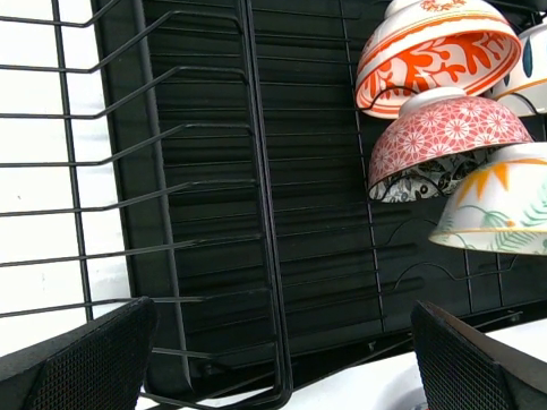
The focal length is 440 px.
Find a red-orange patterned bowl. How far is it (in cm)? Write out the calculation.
Location: (438, 37)
Opposite edges: (359, 65), (507, 22)
Apparent size = √((507 - 359)² + (65 - 22)²) = 154 px
Physical size ≈ 9.5 cm
Depth = focal length · physical size / apparent size = 440 · 9.5 / 154 = 27.1 cm
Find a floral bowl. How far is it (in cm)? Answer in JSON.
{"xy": [541, 198], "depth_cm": 21.9}
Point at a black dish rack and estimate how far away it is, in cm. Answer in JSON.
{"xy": [249, 312], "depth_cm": 33.2}
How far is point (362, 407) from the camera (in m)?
0.397
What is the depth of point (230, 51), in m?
0.328
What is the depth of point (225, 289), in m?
0.325
